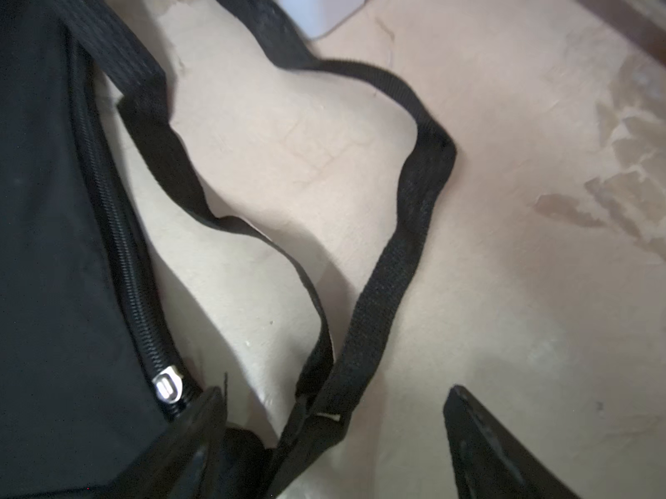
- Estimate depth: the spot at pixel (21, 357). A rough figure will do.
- The depth is 0.12 metres.
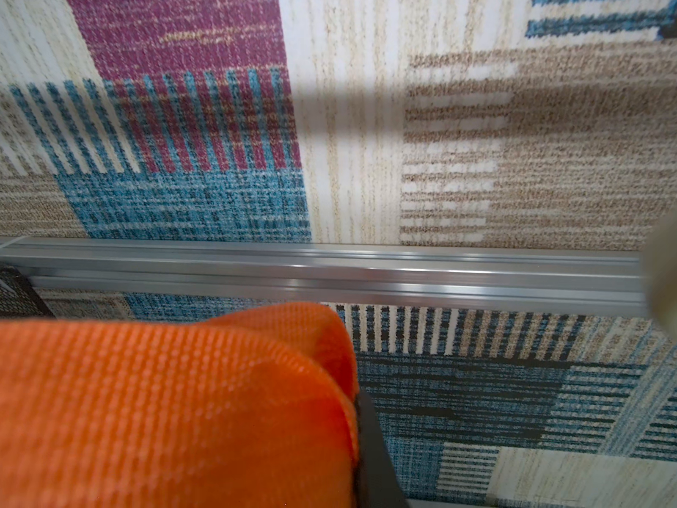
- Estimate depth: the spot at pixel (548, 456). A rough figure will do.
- The depth is 0.36 metres.
